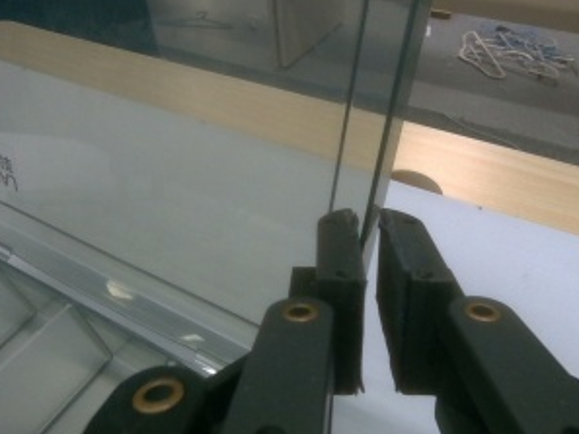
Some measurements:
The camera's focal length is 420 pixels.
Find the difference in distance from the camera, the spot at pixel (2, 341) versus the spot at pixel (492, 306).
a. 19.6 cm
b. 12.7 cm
b. 12.7 cm

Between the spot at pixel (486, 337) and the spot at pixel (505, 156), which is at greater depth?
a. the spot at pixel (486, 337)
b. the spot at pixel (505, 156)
b. the spot at pixel (505, 156)

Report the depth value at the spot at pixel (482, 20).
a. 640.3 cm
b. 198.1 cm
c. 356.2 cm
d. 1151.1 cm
b. 198.1 cm

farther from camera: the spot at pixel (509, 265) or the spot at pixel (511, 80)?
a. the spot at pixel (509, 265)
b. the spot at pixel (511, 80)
b. the spot at pixel (511, 80)

